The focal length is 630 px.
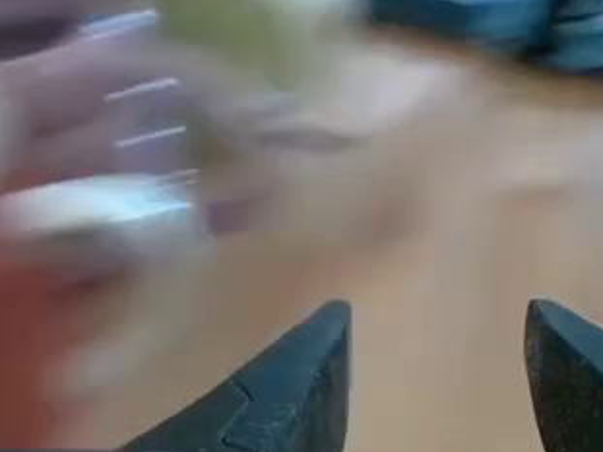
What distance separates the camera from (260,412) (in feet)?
0.221

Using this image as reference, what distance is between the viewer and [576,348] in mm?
81

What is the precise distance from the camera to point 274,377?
7.6 centimetres

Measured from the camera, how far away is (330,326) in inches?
3.66

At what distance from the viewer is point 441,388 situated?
336 millimetres

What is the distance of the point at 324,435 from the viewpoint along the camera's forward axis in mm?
81

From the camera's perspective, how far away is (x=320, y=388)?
0.252 ft

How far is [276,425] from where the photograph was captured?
0.064 metres
